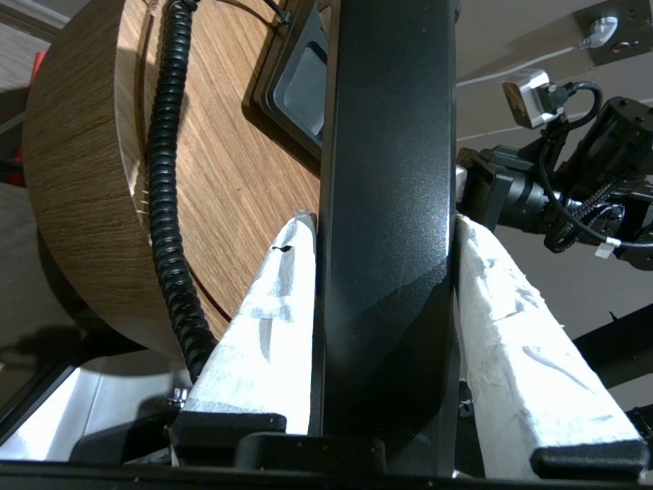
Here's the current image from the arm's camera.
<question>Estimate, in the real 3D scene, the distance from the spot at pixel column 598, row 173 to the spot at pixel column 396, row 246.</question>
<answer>Around 14 inches.</answer>
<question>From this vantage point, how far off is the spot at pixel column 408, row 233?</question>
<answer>Around 4 inches.</answer>
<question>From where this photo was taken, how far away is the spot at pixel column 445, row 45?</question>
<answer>Around 4 inches.</answer>
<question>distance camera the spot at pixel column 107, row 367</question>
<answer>Around 21 inches.</answer>
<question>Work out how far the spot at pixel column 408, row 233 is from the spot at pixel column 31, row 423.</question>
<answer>Around 21 inches.</answer>
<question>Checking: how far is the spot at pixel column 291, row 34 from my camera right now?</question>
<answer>Around 13 inches.</answer>
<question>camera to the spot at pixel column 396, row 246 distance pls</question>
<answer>Around 4 inches.</answer>
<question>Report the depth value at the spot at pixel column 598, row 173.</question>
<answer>Around 14 inches.</answer>
